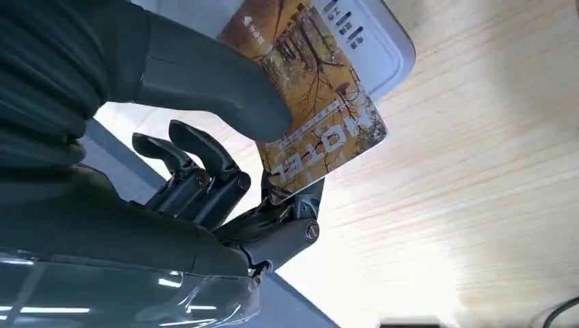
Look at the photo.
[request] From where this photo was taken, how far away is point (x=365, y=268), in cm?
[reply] about 29.9 cm
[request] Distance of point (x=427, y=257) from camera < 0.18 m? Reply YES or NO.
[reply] NO
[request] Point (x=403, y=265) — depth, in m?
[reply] about 0.283 m
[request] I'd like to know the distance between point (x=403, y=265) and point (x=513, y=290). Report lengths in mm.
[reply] about 103 mm
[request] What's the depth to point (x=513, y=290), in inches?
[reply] about 10.8 in
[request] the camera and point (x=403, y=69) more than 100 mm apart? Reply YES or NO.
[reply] YES
